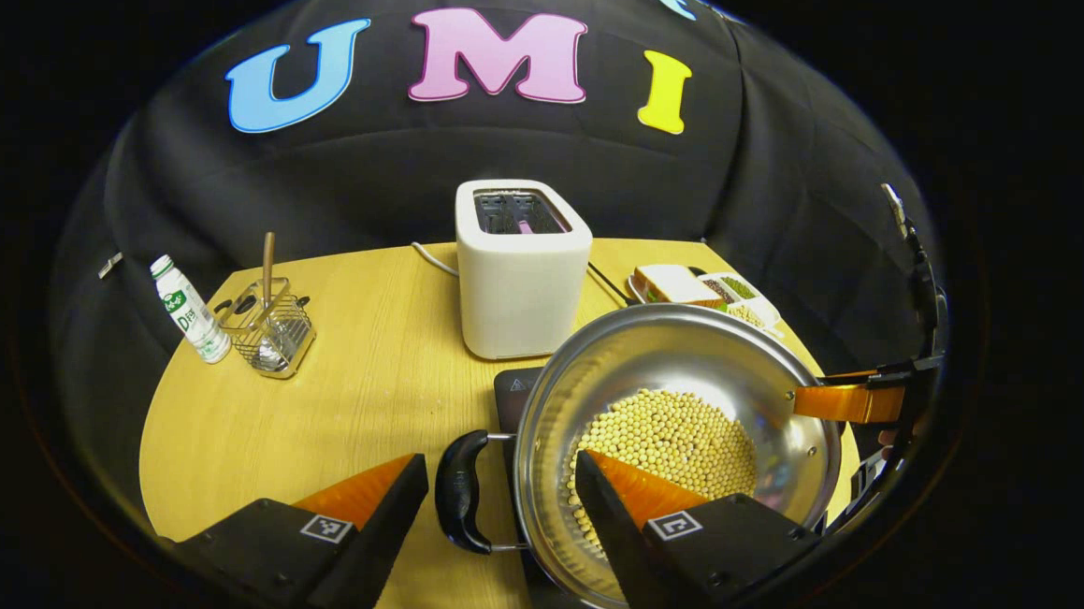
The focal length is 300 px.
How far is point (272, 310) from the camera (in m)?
0.272
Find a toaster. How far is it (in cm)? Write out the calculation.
Location: (522, 266)
Edges: (459, 271), (587, 266)
Size in pixels = sqrt((587 - 459)**2 + (271 - 266)**2) = 128 px
True size ~ 11.3 cm
Distance from the camera = focal length * true size / size in pixels = 300 * 11.3 / 128 = 26.5 cm
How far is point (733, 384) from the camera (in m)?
0.207
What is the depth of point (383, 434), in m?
0.270
